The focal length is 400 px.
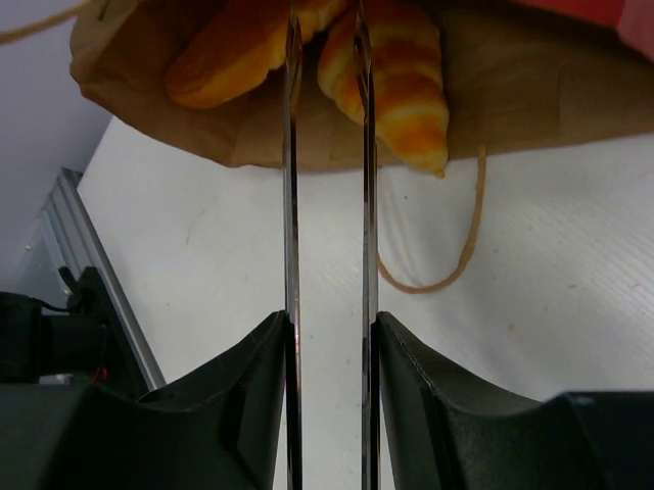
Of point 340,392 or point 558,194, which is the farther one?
point 340,392

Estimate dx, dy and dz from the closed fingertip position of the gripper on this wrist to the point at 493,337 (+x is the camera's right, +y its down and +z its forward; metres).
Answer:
(0.093, 0.032, 0.084)

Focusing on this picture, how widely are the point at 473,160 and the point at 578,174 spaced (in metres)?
0.060

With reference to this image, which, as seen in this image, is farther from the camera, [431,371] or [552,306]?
[552,306]

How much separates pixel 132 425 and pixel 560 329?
0.741 ft

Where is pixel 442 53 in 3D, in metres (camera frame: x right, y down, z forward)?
(0.070, -0.129, 0.259)

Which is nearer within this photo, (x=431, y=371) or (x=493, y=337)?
(x=431, y=371)

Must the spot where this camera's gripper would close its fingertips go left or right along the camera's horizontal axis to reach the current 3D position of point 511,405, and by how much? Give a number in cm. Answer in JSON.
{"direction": "right", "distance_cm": 1.9}

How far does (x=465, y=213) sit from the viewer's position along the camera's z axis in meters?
0.252

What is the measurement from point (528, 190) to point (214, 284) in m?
0.276

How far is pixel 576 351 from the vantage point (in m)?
0.209

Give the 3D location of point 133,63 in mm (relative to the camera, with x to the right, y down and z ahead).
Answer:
(-129, -120, 253)

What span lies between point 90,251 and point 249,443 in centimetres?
53.0

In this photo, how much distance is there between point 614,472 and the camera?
0.097 feet

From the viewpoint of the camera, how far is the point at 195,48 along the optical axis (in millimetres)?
263

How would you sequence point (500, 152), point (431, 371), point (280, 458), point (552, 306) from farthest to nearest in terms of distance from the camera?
point (280, 458)
point (500, 152)
point (552, 306)
point (431, 371)

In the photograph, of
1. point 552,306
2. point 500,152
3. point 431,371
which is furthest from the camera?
point 500,152

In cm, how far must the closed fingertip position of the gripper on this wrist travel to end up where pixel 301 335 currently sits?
17.0

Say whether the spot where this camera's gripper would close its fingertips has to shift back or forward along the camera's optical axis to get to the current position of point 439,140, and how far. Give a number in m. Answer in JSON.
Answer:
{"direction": "forward", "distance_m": 0.083}

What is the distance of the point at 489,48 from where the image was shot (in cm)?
24.2

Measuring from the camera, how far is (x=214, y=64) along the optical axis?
0.257 metres

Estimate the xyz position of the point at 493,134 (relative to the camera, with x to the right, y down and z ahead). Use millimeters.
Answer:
(97, -72, 245)

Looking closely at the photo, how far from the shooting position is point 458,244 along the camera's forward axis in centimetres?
25.2

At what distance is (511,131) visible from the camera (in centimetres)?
23.9

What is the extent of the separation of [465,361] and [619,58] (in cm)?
18.6

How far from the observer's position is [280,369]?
0.116 metres

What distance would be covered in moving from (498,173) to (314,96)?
15.0 cm
